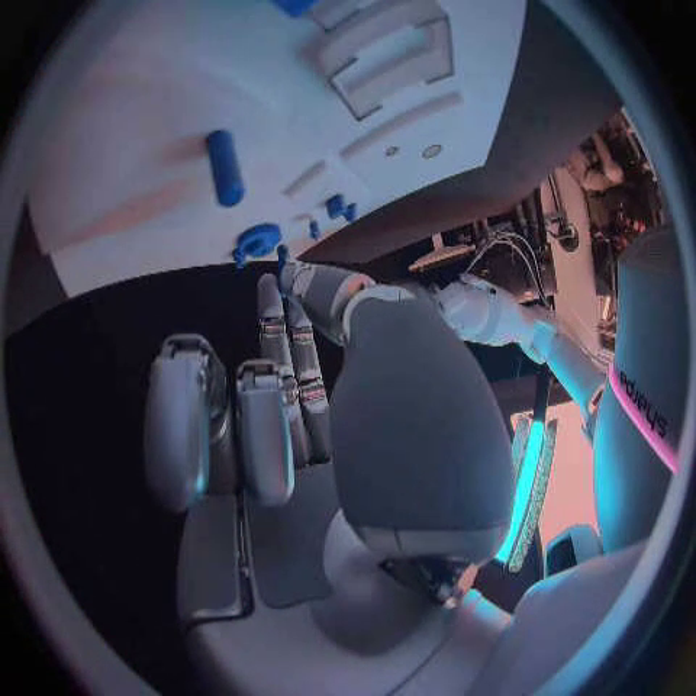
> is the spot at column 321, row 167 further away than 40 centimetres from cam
no
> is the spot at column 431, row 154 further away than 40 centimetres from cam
no
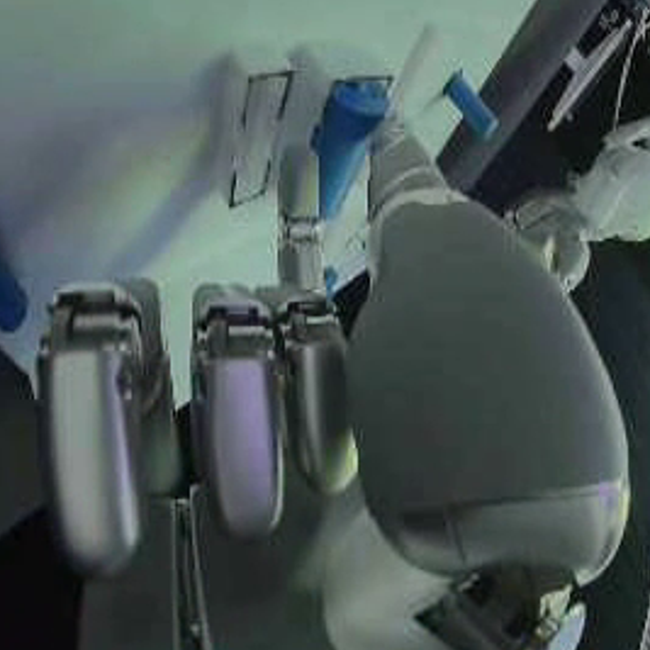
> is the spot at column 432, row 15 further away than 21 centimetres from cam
no
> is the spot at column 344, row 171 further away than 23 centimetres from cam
no
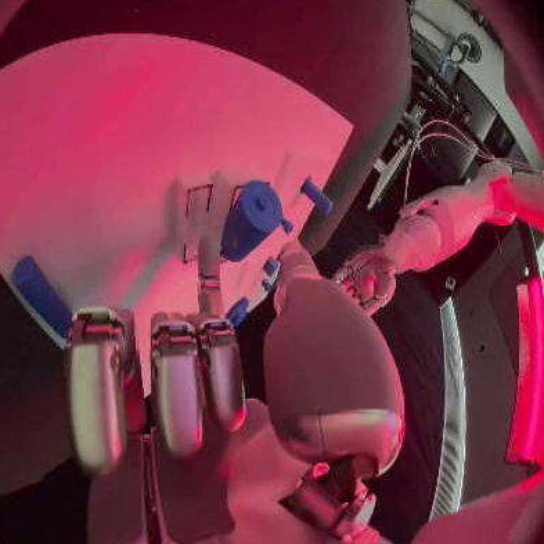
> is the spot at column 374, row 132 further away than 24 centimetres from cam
yes
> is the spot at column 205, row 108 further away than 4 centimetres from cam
yes
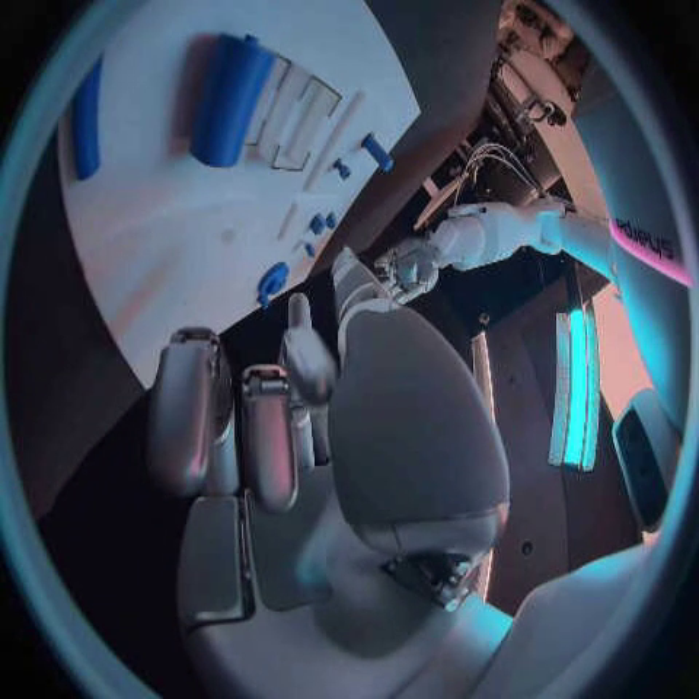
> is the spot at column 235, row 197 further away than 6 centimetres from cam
yes
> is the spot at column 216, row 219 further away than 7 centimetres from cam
yes
